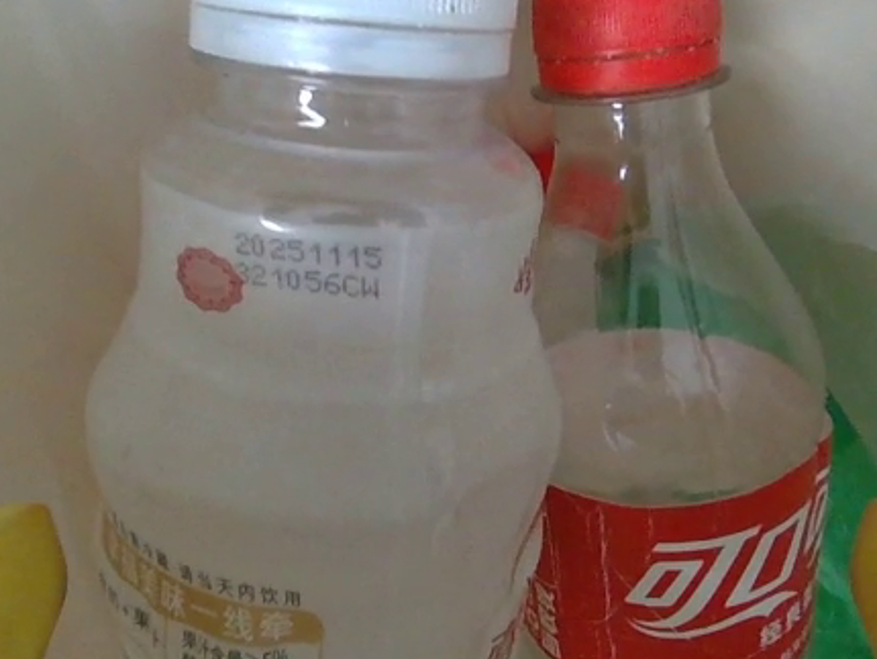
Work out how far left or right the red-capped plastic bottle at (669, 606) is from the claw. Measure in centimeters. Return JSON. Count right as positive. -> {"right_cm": 3.7}
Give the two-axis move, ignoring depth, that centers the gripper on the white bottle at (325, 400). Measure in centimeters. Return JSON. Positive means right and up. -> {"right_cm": -1.6, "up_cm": 1.2}
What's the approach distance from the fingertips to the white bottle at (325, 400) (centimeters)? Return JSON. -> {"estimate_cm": 1.1}
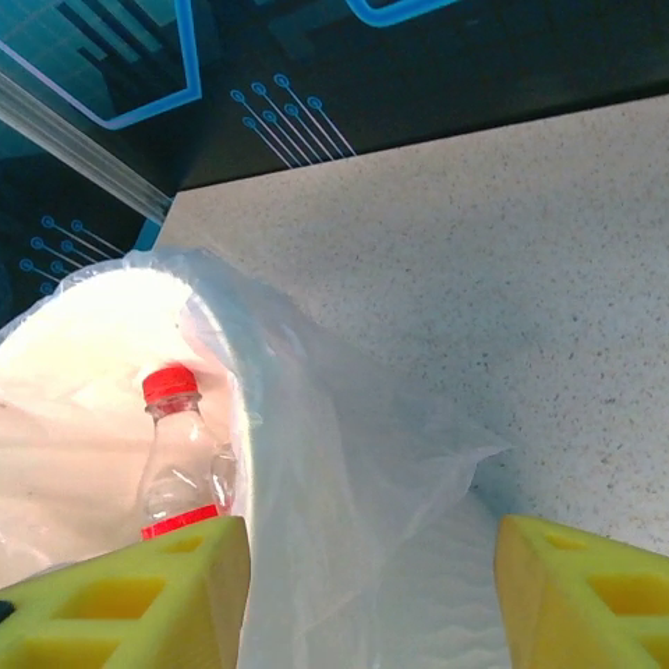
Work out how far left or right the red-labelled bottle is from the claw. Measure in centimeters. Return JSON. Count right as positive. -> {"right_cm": -9.5}
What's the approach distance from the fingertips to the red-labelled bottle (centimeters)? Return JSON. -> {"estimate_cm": 15.4}
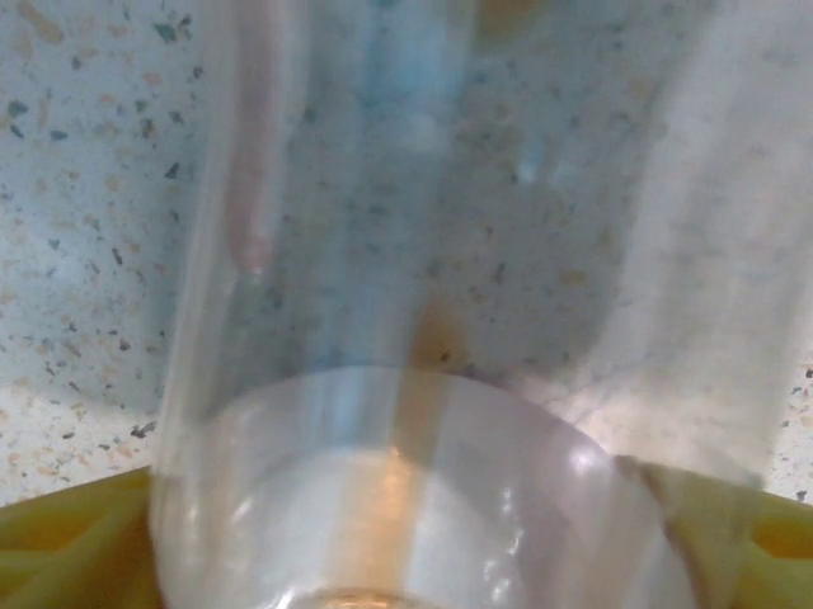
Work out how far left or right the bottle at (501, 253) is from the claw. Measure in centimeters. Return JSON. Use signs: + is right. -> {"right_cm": 1.6}
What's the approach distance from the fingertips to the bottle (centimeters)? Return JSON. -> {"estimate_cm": 2.0}
